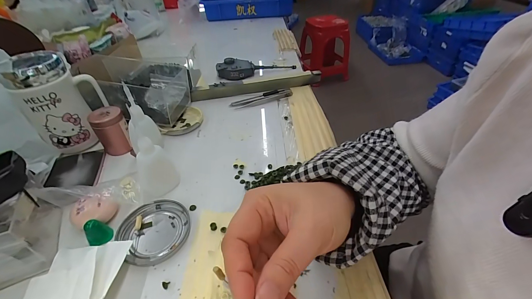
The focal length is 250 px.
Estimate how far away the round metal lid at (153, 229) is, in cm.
28.8
